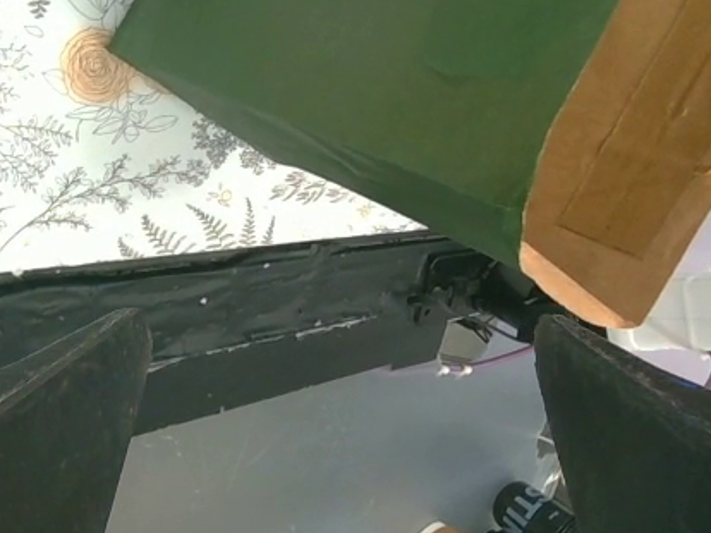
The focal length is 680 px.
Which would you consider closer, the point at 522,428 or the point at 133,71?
the point at 133,71

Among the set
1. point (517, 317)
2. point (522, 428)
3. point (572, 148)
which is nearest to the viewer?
point (572, 148)

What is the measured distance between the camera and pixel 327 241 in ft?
1.684

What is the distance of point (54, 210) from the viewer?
0.366m

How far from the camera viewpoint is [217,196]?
432 mm

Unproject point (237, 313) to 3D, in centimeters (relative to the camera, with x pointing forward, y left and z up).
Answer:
(48.4, 8.4, -3.4)

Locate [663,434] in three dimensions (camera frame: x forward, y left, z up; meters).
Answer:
(0.091, -0.041, -0.022)

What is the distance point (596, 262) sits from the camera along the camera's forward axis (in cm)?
26.7

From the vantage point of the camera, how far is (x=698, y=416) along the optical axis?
3.48 inches

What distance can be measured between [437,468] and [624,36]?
1.917ft

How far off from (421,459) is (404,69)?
1.996ft

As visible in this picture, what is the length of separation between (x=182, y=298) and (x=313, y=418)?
0.651ft

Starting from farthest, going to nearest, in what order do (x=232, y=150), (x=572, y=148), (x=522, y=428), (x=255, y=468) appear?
(x=522, y=428) > (x=255, y=468) > (x=232, y=150) > (x=572, y=148)

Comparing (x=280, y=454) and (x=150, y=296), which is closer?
(x=150, y=296)

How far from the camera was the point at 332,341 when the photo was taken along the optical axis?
562 mm

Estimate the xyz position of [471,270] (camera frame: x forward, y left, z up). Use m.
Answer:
(0.642, -0.110, -0.004)

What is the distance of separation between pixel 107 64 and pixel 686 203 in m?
0.288

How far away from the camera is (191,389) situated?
0.483 metres

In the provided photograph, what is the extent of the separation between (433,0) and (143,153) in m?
0.239

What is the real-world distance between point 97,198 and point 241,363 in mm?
178

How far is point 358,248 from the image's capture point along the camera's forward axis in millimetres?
538

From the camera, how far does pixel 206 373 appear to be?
0.486 metres

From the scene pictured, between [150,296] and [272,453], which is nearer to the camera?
[150,296]
